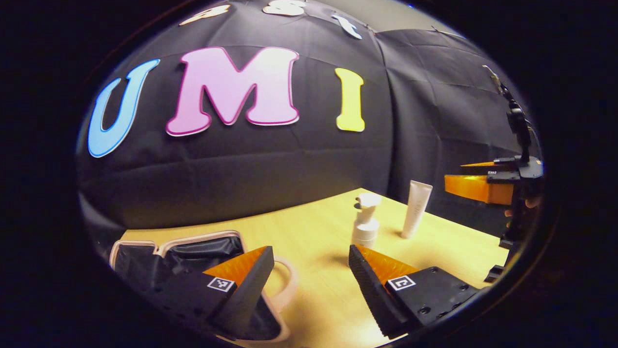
[request] How far away from the viewer does the spot at pixel x=338, y=158 sit, in cm?
[reply] 59.8 cm.
[request] Depth check: which is nearer the camera, the spot at pixel x=368, y=172 or the spot at pixel x=351, y=145?
[reply] The spot at pixel x=351, y=145.
[request] The spot at pixel x=351, y=145 to the spot at pixel x=296, y=268, how far, in cm?
[reply] 52.9 cm.
[request] Which is the more distant of the spot at pixel x=293, y=143 and the spot at pixel x=404, y=117?
[reply] The spot at pixel x=404, y=117.
[request] Is the spot at pixel x=296, y=268 out past 70 cm from the camera?
[reply] No.
[request] From the camera, how far is the spot at pixel x=216, y=205, in cm?
[reply] 42.3 cm.
